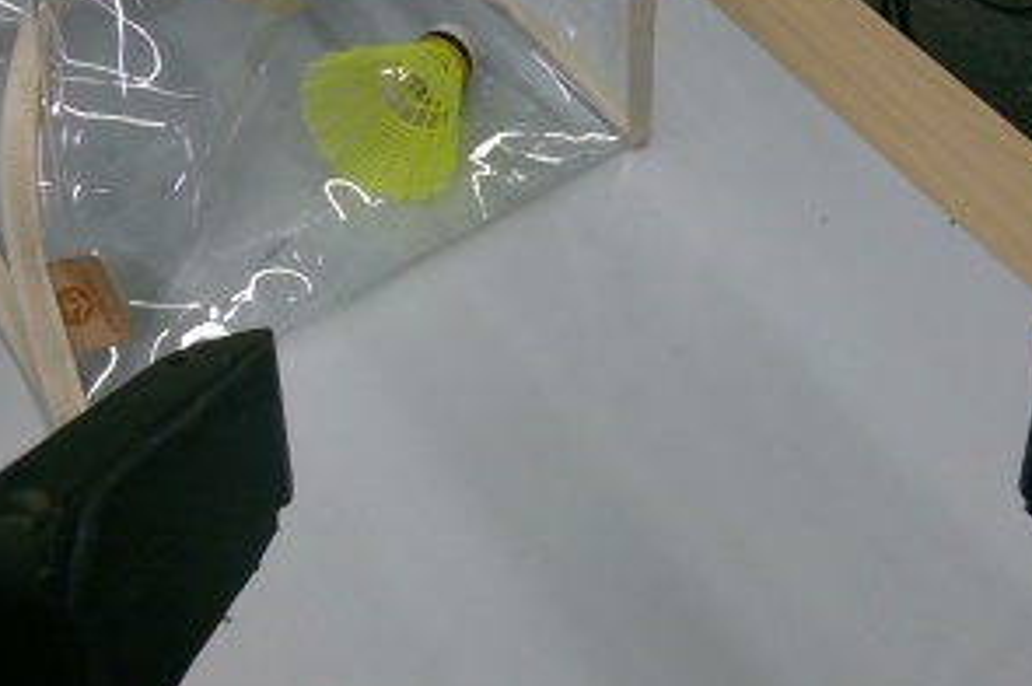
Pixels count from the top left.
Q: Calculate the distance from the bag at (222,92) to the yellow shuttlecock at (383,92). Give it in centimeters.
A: 8.1
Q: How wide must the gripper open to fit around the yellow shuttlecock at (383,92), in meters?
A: 0.061
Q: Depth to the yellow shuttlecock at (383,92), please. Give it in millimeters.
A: 297
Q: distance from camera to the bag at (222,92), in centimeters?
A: 32.4
